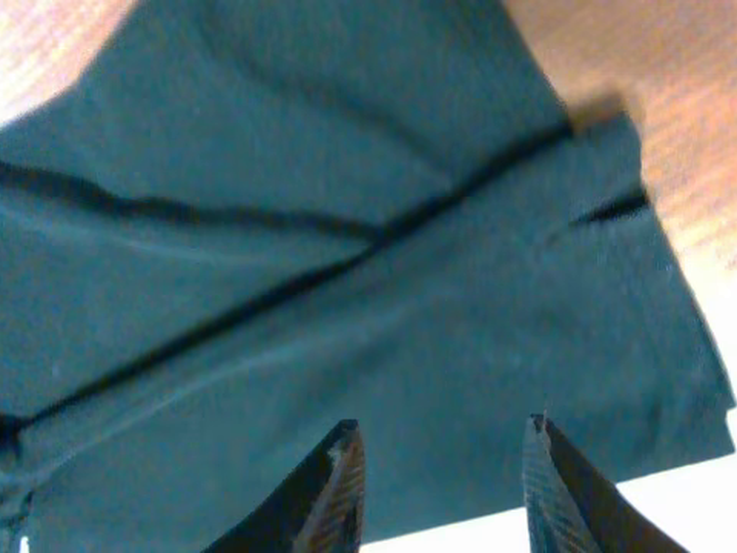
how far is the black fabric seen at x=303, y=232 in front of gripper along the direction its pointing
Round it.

Estimated 0.15 m.

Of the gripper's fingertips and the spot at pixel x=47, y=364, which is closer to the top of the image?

The spot at pixel x=47, y=364 is nearer the top of the image than the gripper's fingertips.

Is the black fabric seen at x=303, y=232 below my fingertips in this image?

No.

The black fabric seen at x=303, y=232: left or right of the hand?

Easy: left.

